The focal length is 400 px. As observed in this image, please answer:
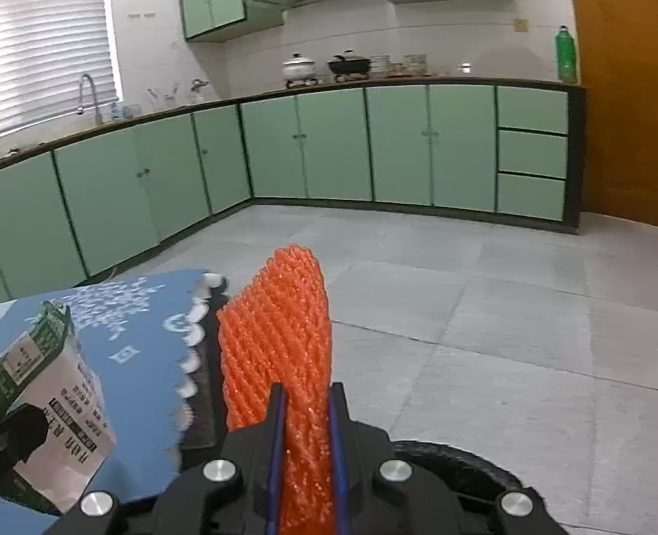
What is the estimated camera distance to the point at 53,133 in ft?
5.223

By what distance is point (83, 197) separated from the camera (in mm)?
1626

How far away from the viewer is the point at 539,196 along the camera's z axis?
1.794 metres

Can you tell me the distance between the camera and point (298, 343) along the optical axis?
0.407ft

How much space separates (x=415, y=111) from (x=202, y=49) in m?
1.862

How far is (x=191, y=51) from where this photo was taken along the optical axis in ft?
8.536

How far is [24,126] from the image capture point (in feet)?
5.420

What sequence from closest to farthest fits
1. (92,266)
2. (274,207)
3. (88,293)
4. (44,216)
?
(88,293) → (44,216) → (92,266) → (274,207)

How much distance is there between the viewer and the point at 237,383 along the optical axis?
129 millimetres

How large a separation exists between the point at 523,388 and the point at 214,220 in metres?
2.099

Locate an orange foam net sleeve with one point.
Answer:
(280, 349)

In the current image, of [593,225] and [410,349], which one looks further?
[593,225]

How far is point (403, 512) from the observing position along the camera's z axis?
0.065m

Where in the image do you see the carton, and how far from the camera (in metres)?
(48, 394), 0.128 metres

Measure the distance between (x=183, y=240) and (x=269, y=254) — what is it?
68.4cm

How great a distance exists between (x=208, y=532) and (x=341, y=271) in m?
1.557

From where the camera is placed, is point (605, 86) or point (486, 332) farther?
point (605, 86)

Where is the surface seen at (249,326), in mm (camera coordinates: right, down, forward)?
(-30, 22, 146)

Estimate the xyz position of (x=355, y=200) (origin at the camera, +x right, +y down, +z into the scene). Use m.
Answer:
(0.160, -0.402, 2.354)
